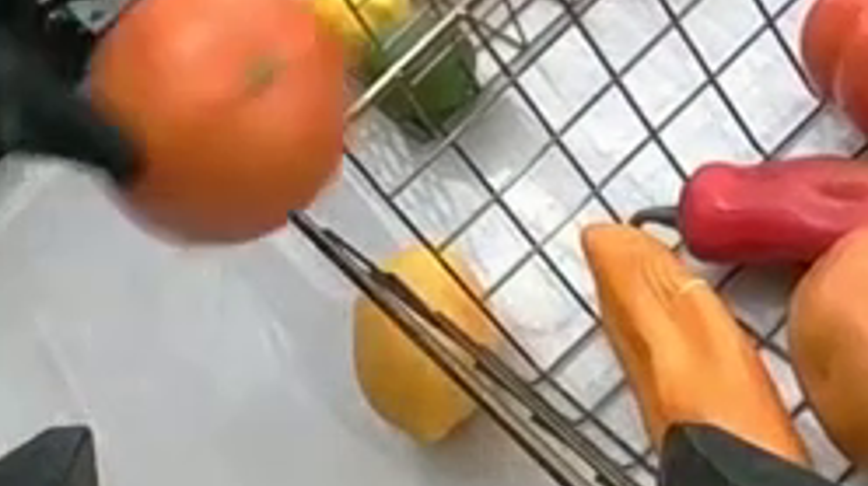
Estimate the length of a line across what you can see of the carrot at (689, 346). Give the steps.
True size ≈ 3.8 cm
Edge pixels: (624, 377), (738, 324)
Apparent size = √((738 - 624)² + (377 - 324)²) = 126 px
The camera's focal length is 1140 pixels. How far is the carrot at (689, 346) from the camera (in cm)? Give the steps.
Distance from the camera = focal length · true size / apparent size = 1140 · 3.8 / 126 = 34.4 cm
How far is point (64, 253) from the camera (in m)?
0.639
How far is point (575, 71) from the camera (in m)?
0.494
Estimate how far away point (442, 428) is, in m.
0.407
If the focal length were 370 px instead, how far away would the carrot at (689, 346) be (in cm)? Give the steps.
Distance from the camera = focal length · true size / apparent size = 370 · 3.8 / 126 = 11.2 cm
